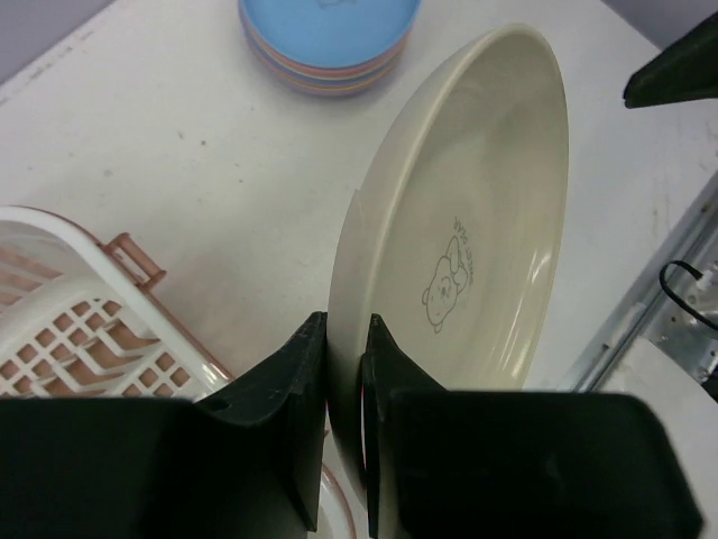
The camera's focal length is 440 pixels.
The distance between the camera and the dish rack at pixel (67, 326) comes out to 44.0 cm.
Seen from the camera, the cream plate at pixel (471, 258) lies at a depth of 21.0 cm.
Relative to the camera, point (110, 195) sits at a depth of 47.6 cm.
Point (155, 32) lies at a distance from the small bear drawing at pixel (449, 282) of about 51.9 cm.
